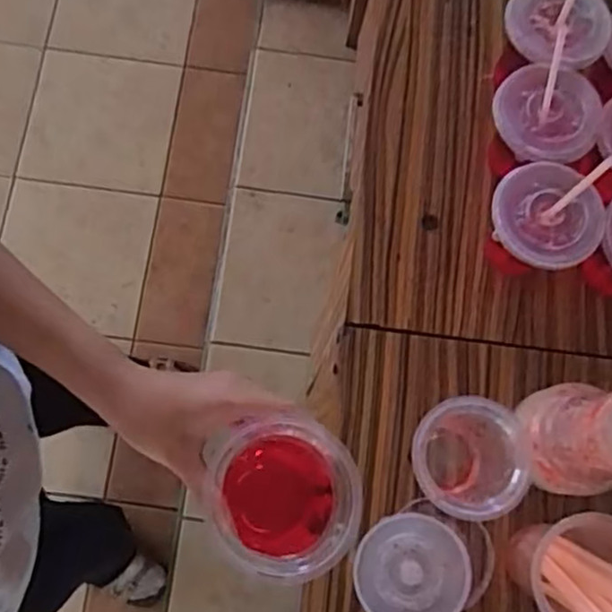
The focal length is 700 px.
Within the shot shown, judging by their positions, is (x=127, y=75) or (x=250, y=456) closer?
(x=250, y=456)

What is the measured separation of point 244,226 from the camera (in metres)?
1.319

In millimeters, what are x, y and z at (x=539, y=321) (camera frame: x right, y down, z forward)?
(222, 14, 666)

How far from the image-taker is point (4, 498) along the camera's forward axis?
0.419m

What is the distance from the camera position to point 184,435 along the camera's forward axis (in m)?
0.404

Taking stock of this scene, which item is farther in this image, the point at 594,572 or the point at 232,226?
the point at 232,226

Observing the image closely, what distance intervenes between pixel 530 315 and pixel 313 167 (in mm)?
795

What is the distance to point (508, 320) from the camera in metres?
0.664

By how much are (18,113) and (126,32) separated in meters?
0.296

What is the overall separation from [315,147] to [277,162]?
83mm

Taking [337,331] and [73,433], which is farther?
[73,433]

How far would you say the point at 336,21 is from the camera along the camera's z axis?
1.412 meters

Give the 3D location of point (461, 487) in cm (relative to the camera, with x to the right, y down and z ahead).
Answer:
(13.1, 15.3, 59.1)

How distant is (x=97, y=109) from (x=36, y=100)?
0.407 feet

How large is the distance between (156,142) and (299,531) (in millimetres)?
1171

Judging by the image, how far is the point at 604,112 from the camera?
619 millimetres

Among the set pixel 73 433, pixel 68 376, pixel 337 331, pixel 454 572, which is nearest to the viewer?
pixel 68 376

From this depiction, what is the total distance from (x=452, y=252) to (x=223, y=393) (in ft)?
1.142

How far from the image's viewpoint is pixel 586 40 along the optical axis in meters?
0.631

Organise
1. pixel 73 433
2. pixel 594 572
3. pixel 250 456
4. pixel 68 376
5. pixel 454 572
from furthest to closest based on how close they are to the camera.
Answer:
pixel 73 433
pixel 454 572
pixel 594 572
pixel 250 456
pixel 68 376

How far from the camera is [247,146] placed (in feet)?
4.596

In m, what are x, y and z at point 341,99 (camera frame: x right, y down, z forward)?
(0.070, -0.408, 1.372)

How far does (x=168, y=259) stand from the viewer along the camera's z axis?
4.559 ft
